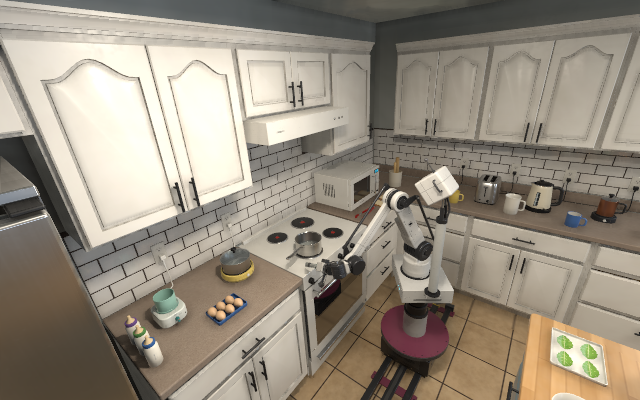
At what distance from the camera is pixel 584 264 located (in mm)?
1970

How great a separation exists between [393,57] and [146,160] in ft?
8.398

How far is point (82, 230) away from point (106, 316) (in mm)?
650

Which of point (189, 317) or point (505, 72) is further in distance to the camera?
point (505, 72)

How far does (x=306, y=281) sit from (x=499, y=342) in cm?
170.1

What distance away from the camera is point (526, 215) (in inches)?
85.69

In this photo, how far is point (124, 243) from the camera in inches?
56.13

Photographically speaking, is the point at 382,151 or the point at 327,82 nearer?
the point at 327,82

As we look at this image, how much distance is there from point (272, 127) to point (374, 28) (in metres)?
2.095

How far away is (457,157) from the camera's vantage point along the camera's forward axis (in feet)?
9.123

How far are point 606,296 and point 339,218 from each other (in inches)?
75.30

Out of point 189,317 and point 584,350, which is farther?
point 189,317

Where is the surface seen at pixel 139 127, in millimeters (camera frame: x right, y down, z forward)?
(-701, -282, 1098)

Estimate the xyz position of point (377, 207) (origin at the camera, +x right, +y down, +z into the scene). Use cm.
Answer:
(49.8, 6.5, 244.9)

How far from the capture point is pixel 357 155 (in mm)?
3063

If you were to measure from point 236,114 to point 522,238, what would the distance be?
219.7cm

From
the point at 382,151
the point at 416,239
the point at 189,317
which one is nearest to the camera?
the point at 189,317

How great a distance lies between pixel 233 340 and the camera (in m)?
1.296

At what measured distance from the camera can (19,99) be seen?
850 mm

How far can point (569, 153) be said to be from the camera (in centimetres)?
225.4

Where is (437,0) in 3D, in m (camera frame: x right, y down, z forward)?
(0.861, -1.462, 2.072)

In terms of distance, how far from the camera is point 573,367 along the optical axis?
1067 millimetres

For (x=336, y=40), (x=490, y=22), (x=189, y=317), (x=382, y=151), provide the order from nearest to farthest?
(x=189, y=317)
(x=336, y=40)
(x=490, y=22)
(x=382, y=151)
